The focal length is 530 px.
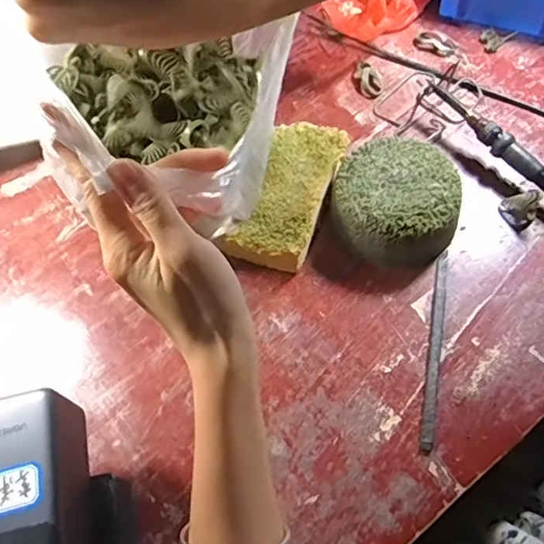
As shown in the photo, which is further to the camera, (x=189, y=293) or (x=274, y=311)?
(x=274, y=311)

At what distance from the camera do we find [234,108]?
40.7cm

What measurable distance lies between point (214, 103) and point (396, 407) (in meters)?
0.267

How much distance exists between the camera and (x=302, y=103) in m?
0.537

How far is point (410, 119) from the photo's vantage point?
0.514 m

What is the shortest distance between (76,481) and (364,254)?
0.890 feet

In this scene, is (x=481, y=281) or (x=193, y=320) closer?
(x=193, y=320)

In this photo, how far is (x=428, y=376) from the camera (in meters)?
0.399

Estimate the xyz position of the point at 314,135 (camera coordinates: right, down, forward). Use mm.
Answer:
(38, -121, 471)

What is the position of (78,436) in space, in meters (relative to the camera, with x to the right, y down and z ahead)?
(-0.119, 0.102, 0.333)

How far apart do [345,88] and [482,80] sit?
141 mm

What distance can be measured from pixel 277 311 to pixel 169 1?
10.09 inches

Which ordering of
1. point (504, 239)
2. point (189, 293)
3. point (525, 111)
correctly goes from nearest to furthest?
point (189, 293), point (504, 239), point (525, 111)

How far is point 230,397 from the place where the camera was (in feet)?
0.867

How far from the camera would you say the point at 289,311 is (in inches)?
17.01

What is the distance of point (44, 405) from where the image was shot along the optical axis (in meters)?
0.312

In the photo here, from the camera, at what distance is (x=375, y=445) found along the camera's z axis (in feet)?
1.245

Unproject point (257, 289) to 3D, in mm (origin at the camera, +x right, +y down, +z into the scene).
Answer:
(-12, 15, 444)

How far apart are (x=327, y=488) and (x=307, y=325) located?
12.3 centimetres

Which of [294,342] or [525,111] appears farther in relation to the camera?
[525,111]

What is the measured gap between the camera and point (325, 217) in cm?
46.2

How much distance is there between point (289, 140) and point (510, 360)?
0.842 feet

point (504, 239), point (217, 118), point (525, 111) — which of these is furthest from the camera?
point (525, 111)
